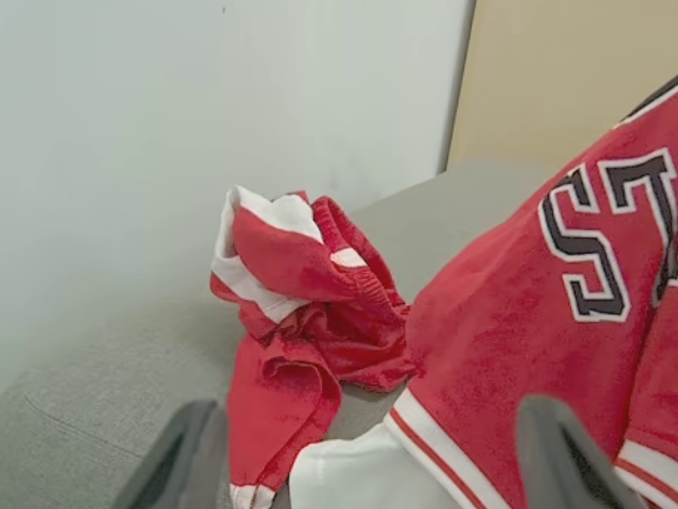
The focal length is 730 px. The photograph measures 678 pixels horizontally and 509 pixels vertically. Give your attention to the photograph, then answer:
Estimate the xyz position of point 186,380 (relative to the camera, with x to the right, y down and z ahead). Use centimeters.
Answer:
(-10.9, 9.1, 51.5)

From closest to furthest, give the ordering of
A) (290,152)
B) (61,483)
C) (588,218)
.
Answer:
(588,218) → (61,483) → (290,152)

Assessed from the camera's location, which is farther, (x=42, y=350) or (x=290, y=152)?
(x=290, y=152)

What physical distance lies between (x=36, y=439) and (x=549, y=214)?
1.294 feet

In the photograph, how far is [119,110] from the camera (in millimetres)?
843

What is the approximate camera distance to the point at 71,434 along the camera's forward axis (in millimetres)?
488

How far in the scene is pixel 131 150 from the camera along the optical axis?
877 mm

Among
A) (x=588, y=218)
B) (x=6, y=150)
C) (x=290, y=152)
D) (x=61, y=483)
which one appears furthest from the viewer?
(x=290, y=152)

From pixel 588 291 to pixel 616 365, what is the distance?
2.9 cm

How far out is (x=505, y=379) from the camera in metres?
0.278

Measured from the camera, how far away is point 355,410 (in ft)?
1.453

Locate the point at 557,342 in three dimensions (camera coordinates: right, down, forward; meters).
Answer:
(0.082, 0.033, 0.268)

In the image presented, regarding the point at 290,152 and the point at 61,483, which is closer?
the point at 61,483

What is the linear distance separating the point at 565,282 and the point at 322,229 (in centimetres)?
24.5

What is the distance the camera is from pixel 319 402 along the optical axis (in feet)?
1.432

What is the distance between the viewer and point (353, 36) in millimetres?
1263

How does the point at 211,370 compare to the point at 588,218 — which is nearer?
the point at 588,218

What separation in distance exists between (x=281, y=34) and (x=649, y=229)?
907mm

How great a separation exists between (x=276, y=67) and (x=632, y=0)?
26.98 inches

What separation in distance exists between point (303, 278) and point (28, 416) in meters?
0.229

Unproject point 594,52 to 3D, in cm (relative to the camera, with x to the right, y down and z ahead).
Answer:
(47.7, -37.0, 139.5)

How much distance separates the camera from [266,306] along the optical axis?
0.474 metres

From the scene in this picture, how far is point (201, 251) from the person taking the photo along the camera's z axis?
1035 millimetres
